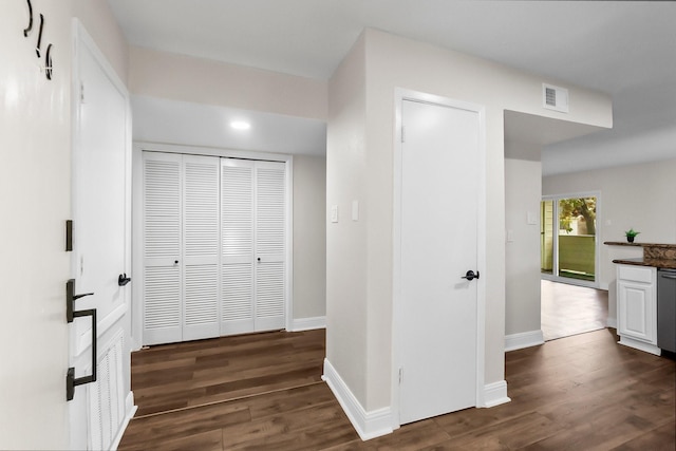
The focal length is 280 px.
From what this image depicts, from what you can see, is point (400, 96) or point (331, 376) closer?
point (400, 96)

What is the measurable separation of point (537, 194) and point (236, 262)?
303cm

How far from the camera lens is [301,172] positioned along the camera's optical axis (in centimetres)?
316

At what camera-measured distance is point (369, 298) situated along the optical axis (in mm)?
1540

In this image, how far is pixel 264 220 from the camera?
10.1 ft

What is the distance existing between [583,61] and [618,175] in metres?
4.20

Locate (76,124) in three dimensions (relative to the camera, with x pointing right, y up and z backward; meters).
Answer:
(-0.99, 0.38, -1.07)

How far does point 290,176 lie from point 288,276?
1.09 m

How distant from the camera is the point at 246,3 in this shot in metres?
1.38

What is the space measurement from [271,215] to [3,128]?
7.92ft

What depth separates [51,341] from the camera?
0.91 meters

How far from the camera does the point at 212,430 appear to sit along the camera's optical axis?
158 centimetres

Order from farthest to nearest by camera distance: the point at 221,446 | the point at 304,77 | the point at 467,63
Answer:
1. the point at 304,77
2. the point at 467,63
3. the point at 221,446

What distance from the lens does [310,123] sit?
2137 mm

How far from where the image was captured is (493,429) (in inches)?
60.3

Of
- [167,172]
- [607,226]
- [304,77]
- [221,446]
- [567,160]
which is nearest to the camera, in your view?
[607,226]

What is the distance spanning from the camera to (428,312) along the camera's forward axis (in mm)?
1644

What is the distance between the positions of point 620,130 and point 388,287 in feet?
10.2

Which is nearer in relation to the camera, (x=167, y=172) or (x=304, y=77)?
(x=304, y=77)

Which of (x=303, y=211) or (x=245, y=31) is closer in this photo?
(x=245, y=31)

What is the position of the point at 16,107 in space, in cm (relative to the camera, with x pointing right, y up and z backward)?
(-85, 31, -75)

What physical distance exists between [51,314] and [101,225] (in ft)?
1.69

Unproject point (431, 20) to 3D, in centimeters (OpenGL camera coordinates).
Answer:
(48, 105, -145)
